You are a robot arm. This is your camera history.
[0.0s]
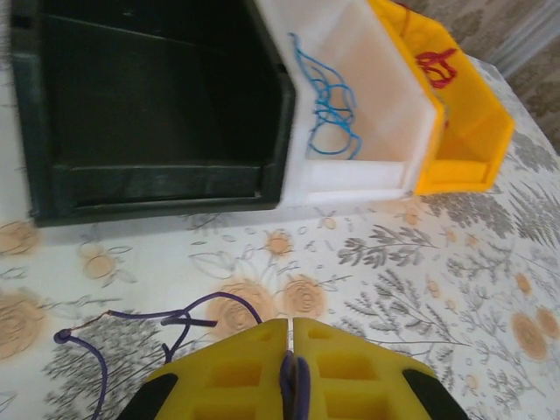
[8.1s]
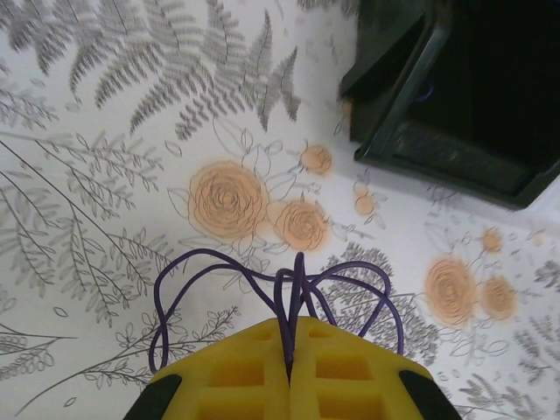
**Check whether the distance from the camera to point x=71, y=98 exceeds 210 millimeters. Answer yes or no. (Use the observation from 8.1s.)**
No.

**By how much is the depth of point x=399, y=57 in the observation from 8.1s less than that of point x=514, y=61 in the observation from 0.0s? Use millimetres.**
508 millimeters.

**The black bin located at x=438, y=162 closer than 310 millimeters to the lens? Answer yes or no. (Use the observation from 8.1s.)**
Yes.

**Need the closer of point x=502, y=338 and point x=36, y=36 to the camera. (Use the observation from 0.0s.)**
Point x=36, y=36.

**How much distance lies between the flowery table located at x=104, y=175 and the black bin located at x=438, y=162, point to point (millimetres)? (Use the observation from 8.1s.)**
165 millimeters.

